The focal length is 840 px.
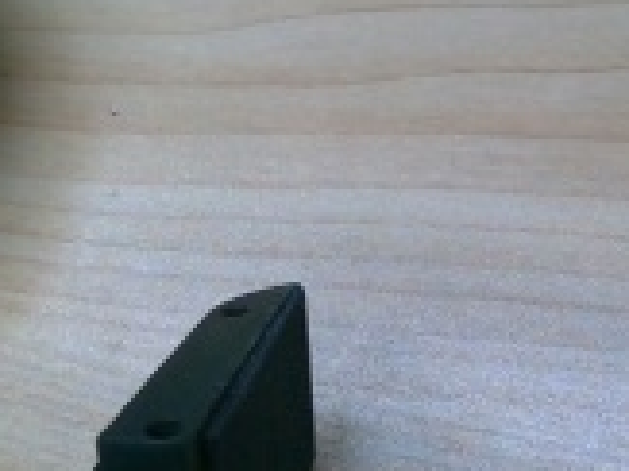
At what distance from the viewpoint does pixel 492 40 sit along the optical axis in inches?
5.71

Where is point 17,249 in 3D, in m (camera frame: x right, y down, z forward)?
(-0.043, 0.003, 0.136)

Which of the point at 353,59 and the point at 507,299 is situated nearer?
the point at 507,299

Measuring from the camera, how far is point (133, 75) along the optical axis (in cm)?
15.2

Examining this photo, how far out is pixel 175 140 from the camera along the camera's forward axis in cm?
14.3

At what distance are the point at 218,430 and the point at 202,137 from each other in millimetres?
80

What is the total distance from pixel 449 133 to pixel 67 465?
7.4 centimetres

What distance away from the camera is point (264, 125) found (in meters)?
0.14

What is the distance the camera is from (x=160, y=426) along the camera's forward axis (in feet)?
0.23

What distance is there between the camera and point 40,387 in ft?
0.40

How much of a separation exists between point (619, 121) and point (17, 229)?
9.5 cm

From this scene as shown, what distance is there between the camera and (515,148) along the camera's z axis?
0.433 ft

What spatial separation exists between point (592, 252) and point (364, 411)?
4.1cm

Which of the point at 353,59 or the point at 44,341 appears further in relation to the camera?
the point at 353,59

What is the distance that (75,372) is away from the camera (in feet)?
0.40

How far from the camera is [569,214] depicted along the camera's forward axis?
0.12m

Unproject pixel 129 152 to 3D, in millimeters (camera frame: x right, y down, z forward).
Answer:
(-28, -13, 143)

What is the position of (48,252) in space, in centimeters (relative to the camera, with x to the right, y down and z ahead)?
(-3.8, 0.3, 13.5)
